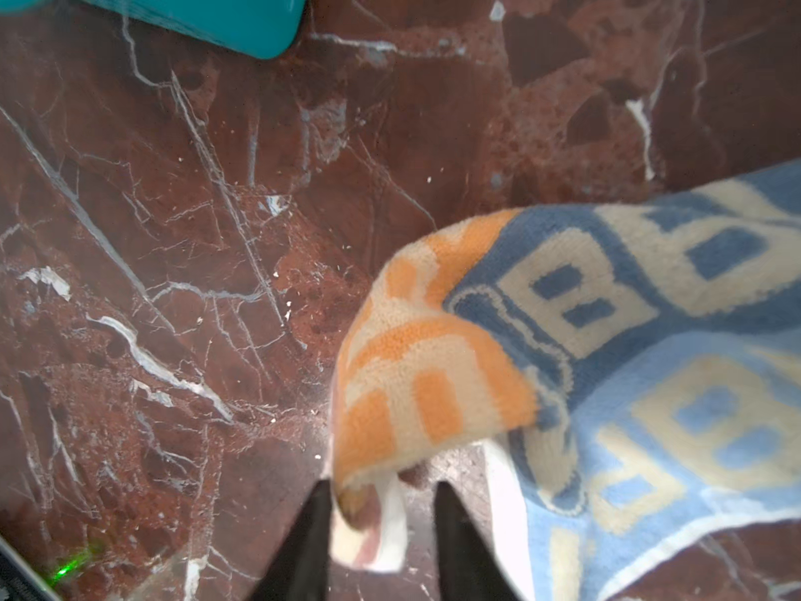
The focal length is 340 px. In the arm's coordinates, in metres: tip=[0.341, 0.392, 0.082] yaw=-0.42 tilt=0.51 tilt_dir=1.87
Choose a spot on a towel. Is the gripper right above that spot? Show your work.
Towel: at (646, 347)
Where the gripper would land: (425, 406)
Error right in the picture ≈ 0.078 m
Error up in the picture ≈ 0.035 m
Picture right, in the arm's axes = (cos(yaw), sin(yaw)) = (cos(-0.42), sin(-0.42)) = (0.913, -0.408)
Picture up, in the arm's axes = (-sin(yaw), cos(yaw)) = (0.408, 0.913)
Move = error right * picture right + error up * picture up = 0.078 * (0.913, -0.408) + 0.035 * (0.408, 0.913) = (0.085, 0.000) m
New position = tip + move = (0.341, 0.392) + (0.085, 0.000) = (0.426, 0.392) m
Distance to move = sqrt(0.085^2 + 0.000^2) = 0.085 m
Lined up (within 0.02 m)? 0.085 >= 0.02, so no
